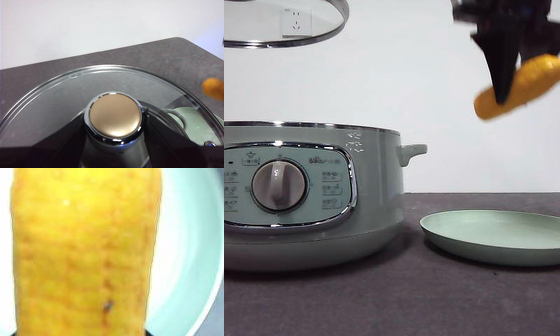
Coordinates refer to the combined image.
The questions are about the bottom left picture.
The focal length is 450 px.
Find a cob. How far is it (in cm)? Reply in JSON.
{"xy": [85, 304], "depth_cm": 9.2}
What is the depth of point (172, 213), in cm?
29.0
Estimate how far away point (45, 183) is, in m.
0.090
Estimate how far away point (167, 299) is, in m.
0.301
